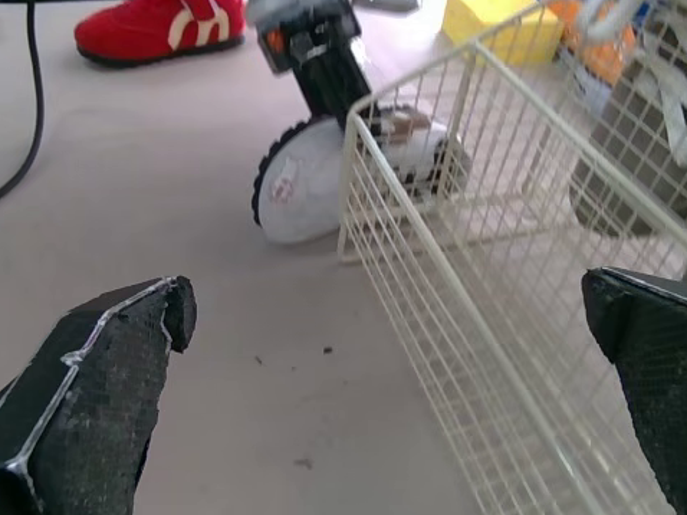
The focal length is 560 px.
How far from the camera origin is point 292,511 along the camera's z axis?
26.7cm

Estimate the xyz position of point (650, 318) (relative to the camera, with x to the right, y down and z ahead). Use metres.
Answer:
(0.046, 0.009, 0.085)

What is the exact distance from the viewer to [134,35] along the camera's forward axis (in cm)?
52.0

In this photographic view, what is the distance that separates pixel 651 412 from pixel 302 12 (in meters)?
0.317

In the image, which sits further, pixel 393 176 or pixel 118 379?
pixel 393 176

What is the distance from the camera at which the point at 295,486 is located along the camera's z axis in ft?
0.902

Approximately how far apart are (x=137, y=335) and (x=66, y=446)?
0.023 metres

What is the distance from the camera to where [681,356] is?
3.04 inches

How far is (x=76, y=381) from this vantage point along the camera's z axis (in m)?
0.066

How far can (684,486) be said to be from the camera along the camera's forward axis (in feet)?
0.254

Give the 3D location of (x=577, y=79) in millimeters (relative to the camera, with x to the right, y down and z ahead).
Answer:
(228, -174, 543)

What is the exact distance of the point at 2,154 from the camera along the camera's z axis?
428mm

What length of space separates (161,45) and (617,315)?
21.22 inches

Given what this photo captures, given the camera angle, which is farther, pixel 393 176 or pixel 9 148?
pixel 9 148

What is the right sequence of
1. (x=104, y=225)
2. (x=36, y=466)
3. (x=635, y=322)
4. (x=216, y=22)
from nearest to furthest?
(x=36, y=466)
(x=635, y=322)
(x=104, y=225)
(x=216, y=22)

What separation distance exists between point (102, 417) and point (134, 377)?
0.011 m

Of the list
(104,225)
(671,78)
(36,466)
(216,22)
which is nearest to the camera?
(36,466)

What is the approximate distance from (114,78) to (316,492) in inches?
16.84

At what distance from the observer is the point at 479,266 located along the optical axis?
1.268 feet

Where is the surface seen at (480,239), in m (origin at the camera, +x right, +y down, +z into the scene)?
(0.096, -0.013, 0.398)

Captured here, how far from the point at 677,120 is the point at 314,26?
8.35 inches

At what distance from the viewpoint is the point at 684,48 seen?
24.4cm
